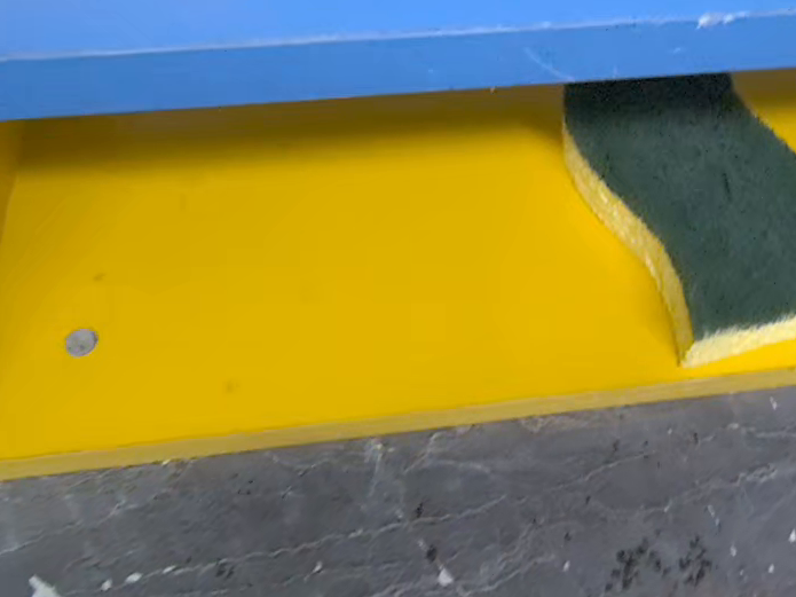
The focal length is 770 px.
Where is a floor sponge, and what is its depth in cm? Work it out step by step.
Location: (739, 227)
Endpoints: (631, 248), (793, 151)
Size in the image = √((793 - 631)² + (248 - 151)²) = 189 px
Actual size ≈ 6.5 cm
Depth = focal length · actual size / size in the image = 770 · 6.5 / 189 = 26.5 cm
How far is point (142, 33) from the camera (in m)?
0.125
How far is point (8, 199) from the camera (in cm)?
27.1
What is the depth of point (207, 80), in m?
0.128
